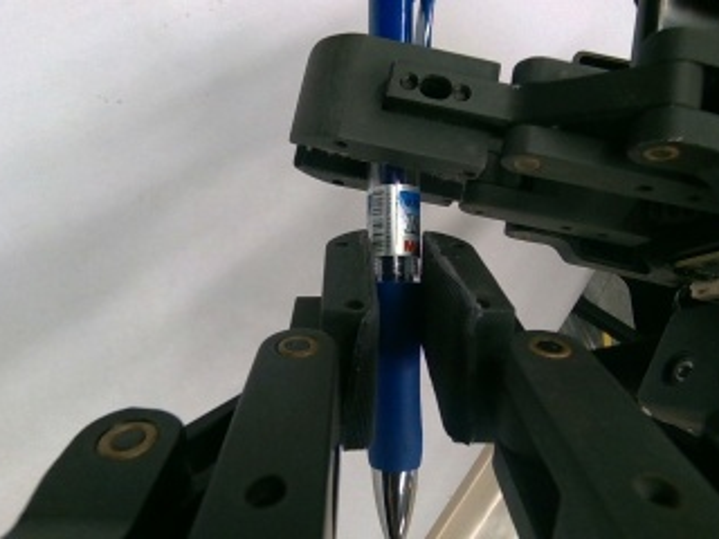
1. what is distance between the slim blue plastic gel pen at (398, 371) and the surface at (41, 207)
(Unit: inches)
Looks like 5 inches.
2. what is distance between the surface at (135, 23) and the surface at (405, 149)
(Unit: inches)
Looks like 5 inches.
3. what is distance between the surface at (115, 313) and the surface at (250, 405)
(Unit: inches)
Looks like 5 inches.
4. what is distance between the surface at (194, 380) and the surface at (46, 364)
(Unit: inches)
Looks like 2 inches.
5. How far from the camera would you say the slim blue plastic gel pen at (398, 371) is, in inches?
Its depth is about 4 inches.
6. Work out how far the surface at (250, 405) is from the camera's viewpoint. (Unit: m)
The depth is 0.06 meters.
